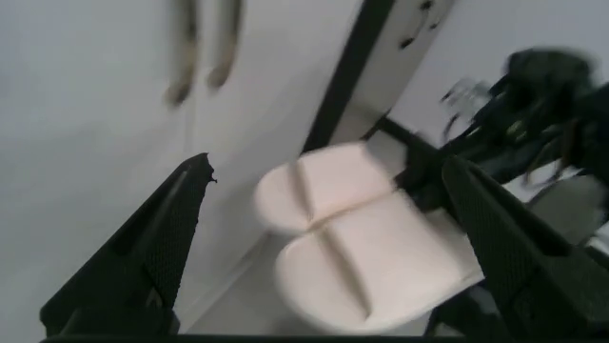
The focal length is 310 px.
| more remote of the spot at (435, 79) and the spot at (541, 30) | The spot at (435, 79). |
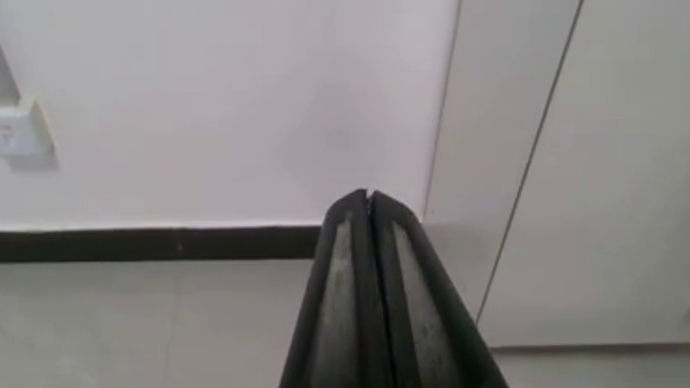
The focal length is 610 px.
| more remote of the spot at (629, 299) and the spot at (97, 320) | The spot at (97, 320). |
